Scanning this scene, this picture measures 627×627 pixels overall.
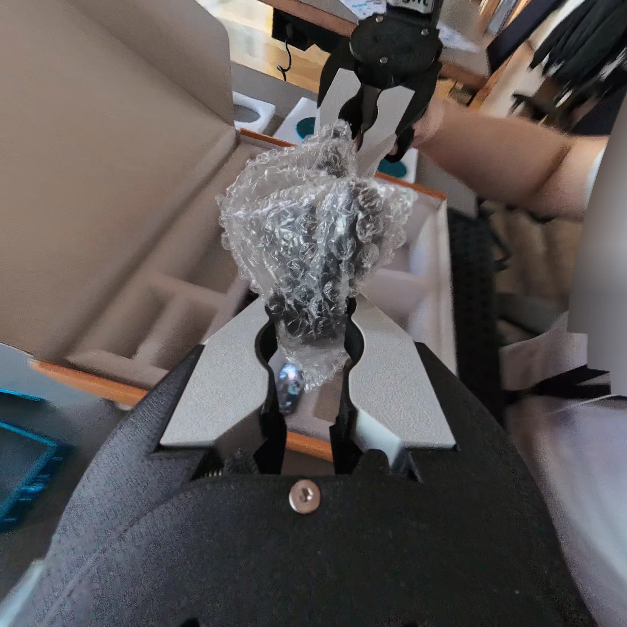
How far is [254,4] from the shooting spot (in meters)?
3.063

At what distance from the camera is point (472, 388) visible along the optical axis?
0.952 ft

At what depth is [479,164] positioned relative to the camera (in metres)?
0.343

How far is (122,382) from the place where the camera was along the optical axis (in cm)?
17.7

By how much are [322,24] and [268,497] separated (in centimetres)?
111.1

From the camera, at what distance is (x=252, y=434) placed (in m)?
0.070

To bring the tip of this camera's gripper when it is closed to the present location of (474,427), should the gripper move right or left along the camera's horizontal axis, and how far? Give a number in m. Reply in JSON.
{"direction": "right", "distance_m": 0.041}

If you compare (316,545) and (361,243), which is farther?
(361,243)

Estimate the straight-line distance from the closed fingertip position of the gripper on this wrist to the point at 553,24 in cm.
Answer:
528.1

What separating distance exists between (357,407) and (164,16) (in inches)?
16.02

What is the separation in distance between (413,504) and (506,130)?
0.438 meters

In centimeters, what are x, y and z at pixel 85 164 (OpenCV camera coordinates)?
(-19.1, -12.5, 22.1)

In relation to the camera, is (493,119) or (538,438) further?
(493,119)

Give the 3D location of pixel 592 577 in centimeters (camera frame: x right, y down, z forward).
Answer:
(26.5, 25.1, 25.0)

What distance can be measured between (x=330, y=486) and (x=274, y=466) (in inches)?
8.10

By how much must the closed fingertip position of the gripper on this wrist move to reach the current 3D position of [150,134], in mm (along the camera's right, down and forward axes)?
(-164, -166, 112)

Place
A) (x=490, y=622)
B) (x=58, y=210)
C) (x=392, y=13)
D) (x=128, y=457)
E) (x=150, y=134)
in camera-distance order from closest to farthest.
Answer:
(x=490, y=622), (x=128, y=457), (x=58, y=210), (x=392, y=13), (x=150, y=134)

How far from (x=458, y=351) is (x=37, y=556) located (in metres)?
0.398

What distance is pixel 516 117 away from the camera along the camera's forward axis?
33.1 centimetres

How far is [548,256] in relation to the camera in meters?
1.775

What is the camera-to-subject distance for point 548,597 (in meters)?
0.041

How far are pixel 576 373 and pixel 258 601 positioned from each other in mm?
377

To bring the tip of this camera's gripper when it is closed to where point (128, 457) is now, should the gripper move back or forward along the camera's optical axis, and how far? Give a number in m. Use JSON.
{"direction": "back", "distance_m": 0.092}

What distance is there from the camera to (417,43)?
0.215 metres

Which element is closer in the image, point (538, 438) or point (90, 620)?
point (90, 620)

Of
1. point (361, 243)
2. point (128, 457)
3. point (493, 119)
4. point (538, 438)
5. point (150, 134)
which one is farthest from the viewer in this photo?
point (493, 119)

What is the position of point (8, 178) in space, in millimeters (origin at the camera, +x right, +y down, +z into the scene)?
(-218, -96, 188)
